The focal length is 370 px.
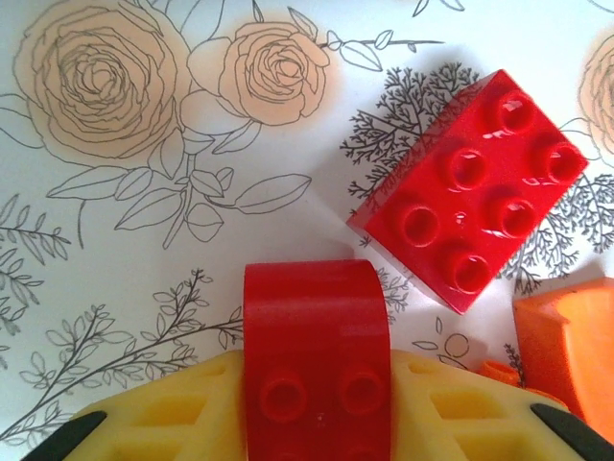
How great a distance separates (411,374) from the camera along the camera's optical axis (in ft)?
0.250

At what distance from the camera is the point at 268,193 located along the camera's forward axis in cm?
9.7

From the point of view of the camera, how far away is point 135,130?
9.2 centimetres

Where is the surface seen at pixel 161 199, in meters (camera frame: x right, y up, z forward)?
(-0.037, 0.008, 0.094)

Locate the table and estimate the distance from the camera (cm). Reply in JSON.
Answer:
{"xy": [115, 288], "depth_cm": 9.4}

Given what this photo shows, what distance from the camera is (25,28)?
8.7 cm

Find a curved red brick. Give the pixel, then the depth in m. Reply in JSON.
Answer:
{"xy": [316, 326], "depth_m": 0.079}

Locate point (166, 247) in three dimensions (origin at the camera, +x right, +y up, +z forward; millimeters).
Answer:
(-37, -4, 95)

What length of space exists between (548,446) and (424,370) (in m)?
0.027

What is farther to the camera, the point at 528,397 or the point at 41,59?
the point at 41,59

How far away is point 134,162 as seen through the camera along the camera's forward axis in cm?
9.2

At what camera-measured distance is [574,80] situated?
0.345 ft

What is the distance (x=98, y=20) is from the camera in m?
0.089

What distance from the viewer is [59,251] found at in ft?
0.301

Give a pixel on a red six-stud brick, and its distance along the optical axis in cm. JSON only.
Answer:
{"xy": [470, 186], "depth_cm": 8.0}

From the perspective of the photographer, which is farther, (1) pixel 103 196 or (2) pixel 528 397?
(1) pixel 103 196

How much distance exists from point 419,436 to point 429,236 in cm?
3.9

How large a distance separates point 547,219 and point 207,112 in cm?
9.9
